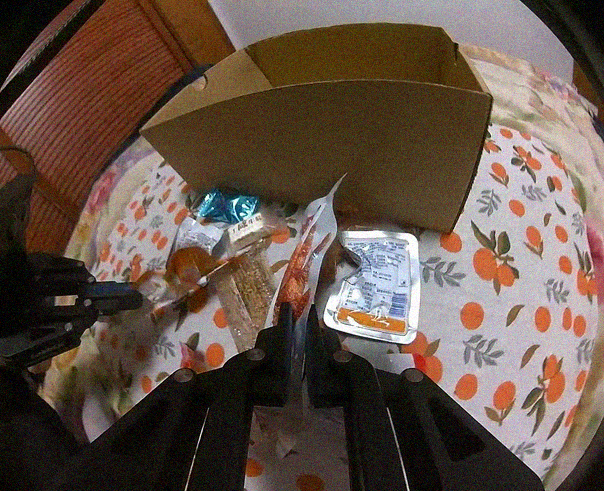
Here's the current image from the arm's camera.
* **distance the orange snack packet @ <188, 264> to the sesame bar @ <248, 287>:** 5.9 cm.
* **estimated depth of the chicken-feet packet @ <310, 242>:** 14.0 cm.
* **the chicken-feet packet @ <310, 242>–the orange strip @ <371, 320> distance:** 6.8 cm.
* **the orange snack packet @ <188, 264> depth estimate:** 16.1 cm.
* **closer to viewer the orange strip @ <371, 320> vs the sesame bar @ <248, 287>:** The orange strip.
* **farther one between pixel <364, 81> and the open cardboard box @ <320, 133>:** The open cardboard box @ <320, 133>.
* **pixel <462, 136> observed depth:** 8.5 cm.
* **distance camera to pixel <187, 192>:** 30.9 cm.
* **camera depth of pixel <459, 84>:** 11.1 cm.
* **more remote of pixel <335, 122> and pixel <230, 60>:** Pixel <230, 60>.
